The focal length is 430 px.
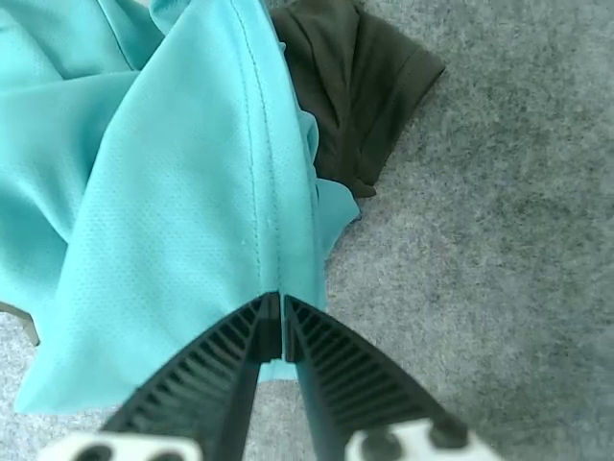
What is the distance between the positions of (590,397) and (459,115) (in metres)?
0.178

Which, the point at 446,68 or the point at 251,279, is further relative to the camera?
the point at 446,68

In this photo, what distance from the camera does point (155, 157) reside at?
129 mm

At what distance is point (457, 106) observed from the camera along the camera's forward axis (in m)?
0.238

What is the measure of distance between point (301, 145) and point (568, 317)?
0.198 m

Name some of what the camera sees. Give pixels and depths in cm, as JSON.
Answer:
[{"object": "bunched dark shirt", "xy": [365, 78], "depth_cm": 23.5}, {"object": "crumpled turquoise shirt", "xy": [174, 221], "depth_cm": 12.6}]

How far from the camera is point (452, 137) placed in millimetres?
240

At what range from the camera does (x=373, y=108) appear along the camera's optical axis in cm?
23.6

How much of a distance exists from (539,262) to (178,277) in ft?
0.672

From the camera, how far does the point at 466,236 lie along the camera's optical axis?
245mm

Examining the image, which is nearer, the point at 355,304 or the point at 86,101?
the point at 86,101

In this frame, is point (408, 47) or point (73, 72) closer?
point (73, 72)

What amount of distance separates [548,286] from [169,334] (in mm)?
212

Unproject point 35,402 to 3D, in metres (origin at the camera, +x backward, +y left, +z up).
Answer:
(-0.121, 0.075, -0.048)

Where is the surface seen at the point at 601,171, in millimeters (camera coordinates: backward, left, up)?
(-234, -159, 32)

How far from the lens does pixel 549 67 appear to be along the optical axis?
0.231 m

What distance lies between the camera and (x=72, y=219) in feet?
0.407

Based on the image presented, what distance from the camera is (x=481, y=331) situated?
9.89 inches
